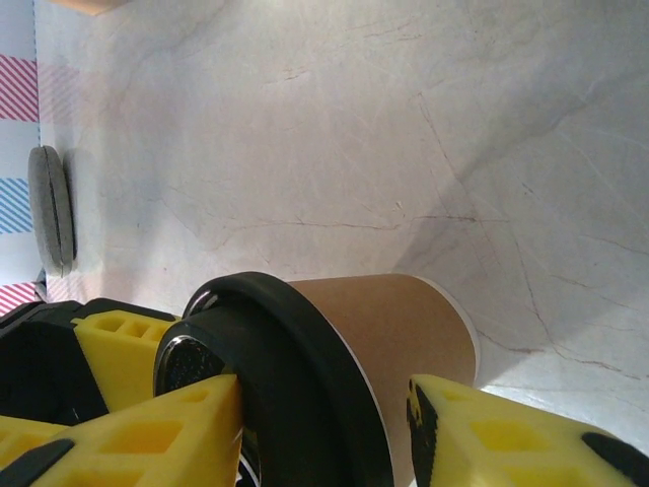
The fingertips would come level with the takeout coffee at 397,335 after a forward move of 3.1 cm.
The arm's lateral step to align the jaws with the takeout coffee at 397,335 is 2.2 cm to the right.
